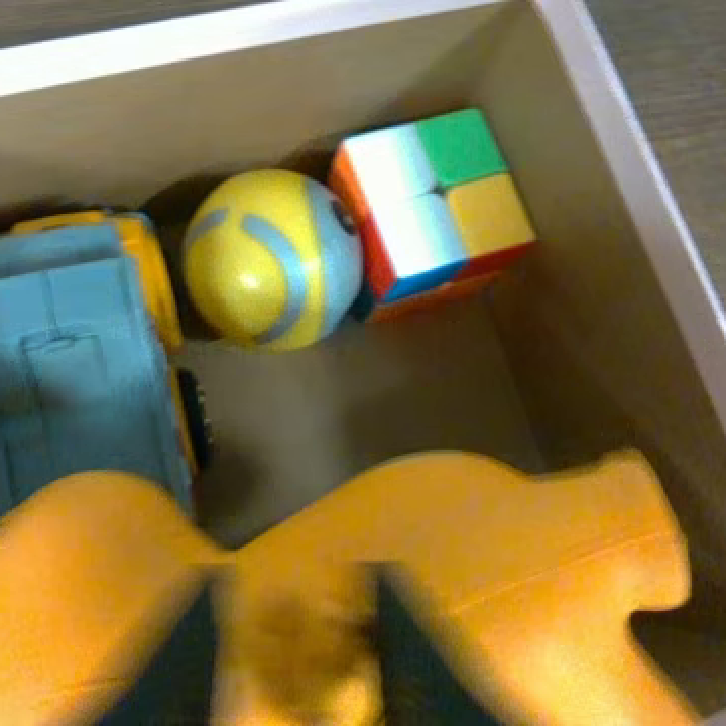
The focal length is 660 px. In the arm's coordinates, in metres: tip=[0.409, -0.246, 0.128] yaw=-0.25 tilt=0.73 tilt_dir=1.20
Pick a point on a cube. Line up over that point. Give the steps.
Cube: pixel (424, 184)
Spot straight below the gripper: (253, 565)
Offset right in the picture ≈ 0.047 m
Offset up in the picture ≈ 0.118 m
Picture right, in the arm's axes = (cos(yaw), sin(yaw)) = (cos(-0.25), sin(-0.25)) = (0.969, -0.247)
Picture up, in the arm's axes = (-sin(yaw), cos(yaw)) = (0.247, 0.969)
Move = offset right × picture right + offset up × picture up = 0.047 × (0.969, -0.247) + 0.118 × (0.247, 0.969) = (0.075, 0.103) m
Goal = tip + move = (0.409, -0.246) + (0.075, 0.103) = (0.484, -0.143) m
Distance to move = √(0.075² + 0.103²) = 0.127 m
Lined up to begin with (within 0.02 m)? 0.127 ≥ 0.02, so no
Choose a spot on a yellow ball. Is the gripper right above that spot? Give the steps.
Yellow ball: pixel (271, 240)
Spot straight below the gripper: (253, 565)
Offset right in the picture ≈ -0.001 m
Offset up in the picture ≈ 0.092 m
Picture right, in the arm's axes = (cos(yaw), sin(yaw)) = (cos(-0.25), sin(-0.25)) = (0.969, -0.247)
Picture up, in the arm's axes = (-sin(yaw), cos(yaw)) = (0.247, 0.969)
Move = offset right × picture right + offset up × picture up = -0.001 × (0.969, -0.247) + 0.092 × (0.247, 0.969) = (0.022, 0.089) m
Goal = tip + move = (0.409, -0.246) + (0.022, 0.089) = (0.431, -0.157) m
Distance to move = √(0.022² + 0.089²) = 0.092 m
Lined up (within 0.02 m)? 0.092 ≥ 0.02, so no
